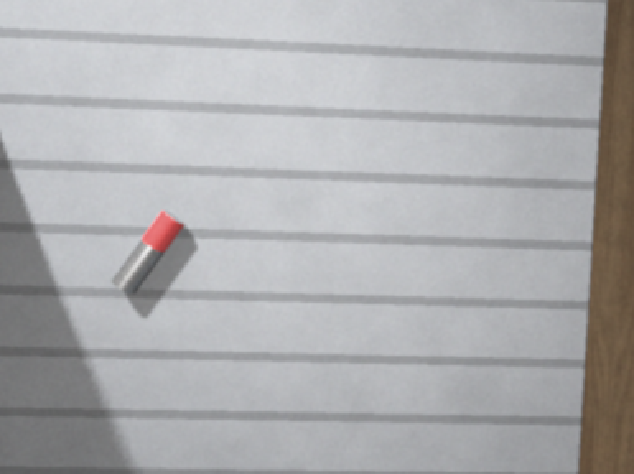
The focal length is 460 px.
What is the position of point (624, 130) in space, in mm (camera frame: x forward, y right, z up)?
(1221, 856, 291)

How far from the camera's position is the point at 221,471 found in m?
0.362

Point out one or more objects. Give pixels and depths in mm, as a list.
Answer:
- battery (147, 252): 356 mm

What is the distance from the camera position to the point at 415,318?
35.4cm

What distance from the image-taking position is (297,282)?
0.363 meters

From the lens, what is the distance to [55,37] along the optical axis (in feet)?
1.273

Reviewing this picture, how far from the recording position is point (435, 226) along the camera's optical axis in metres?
0.356

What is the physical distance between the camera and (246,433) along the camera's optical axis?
14.23 inches

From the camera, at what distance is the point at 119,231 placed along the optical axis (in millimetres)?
377

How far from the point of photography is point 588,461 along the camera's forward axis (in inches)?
46.52
